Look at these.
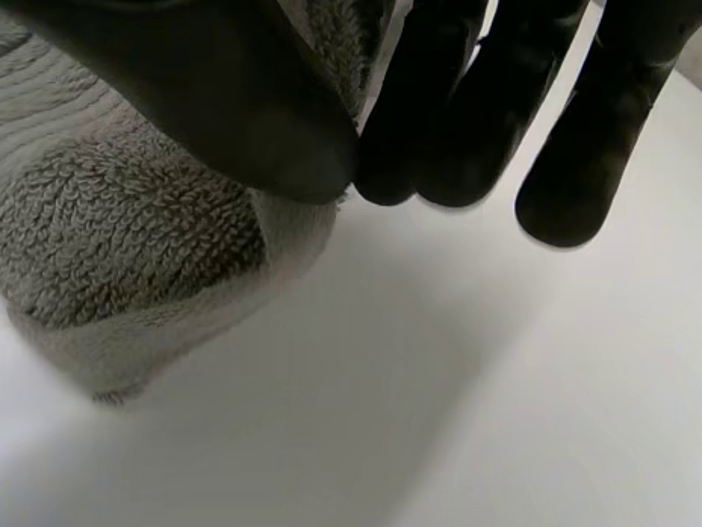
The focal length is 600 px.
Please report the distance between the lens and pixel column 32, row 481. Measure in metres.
0.123 m.
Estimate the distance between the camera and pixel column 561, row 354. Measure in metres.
0.209 m.
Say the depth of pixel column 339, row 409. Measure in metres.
0.160 m.
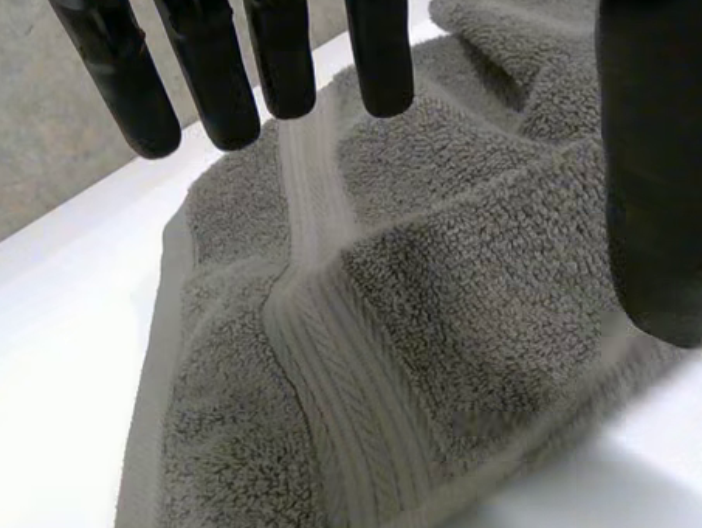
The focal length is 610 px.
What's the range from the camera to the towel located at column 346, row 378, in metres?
0.181 m.
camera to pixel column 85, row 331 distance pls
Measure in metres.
0.348 m.
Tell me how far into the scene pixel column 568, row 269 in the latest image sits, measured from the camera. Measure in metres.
0.174 m.
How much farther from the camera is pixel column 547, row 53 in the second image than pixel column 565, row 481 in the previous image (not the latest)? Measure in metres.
0.084 m.
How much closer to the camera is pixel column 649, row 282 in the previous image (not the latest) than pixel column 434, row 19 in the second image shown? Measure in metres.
0.105 m.
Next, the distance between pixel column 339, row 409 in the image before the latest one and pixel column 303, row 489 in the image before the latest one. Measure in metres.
0.024 m.
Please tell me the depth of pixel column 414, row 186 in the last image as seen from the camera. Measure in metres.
0.255 m.
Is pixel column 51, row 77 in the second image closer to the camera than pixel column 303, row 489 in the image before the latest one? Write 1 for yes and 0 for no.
0
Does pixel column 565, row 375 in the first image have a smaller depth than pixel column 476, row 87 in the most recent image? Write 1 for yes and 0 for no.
1
